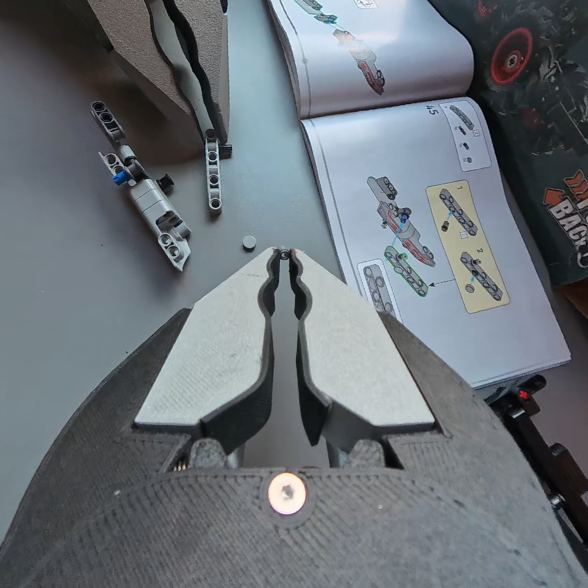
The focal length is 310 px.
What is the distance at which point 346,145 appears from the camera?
20.2 cm

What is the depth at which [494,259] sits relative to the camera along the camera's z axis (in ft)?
0.676

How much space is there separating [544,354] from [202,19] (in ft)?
0.903

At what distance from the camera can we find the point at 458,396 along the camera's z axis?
0.238ft

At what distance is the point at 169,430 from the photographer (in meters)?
0.064

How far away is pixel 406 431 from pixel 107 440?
0.197ft

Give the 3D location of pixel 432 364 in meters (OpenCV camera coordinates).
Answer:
(0.035, 0.017, 0.080)

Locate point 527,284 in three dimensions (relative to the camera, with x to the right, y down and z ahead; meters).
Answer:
(0.152, -0.007, 0.206)

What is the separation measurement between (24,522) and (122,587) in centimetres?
2.2

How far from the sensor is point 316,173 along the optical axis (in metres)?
0.199

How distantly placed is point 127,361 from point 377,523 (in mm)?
64

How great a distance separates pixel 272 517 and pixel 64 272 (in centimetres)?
18.6

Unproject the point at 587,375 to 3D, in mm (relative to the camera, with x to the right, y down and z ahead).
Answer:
(181, 50, 200)

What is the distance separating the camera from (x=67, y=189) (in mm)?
182

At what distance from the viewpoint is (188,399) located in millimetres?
69

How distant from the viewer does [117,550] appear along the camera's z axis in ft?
0.146

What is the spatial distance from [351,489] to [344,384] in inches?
0.96

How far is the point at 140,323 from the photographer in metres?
0.174
